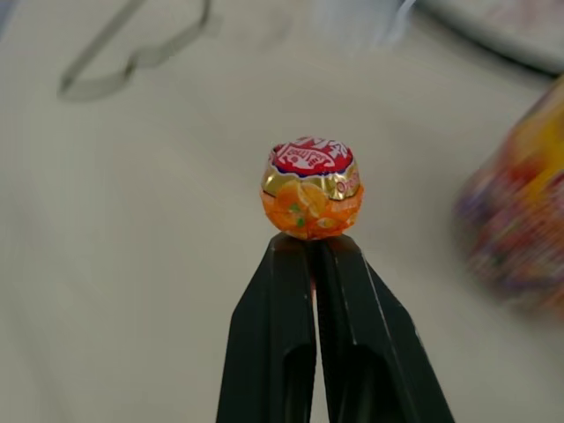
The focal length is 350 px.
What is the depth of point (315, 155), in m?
0.09
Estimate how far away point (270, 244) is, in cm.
8.6
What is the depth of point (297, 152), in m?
0.09
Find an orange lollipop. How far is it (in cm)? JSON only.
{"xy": [310, 187], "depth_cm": 8.3}
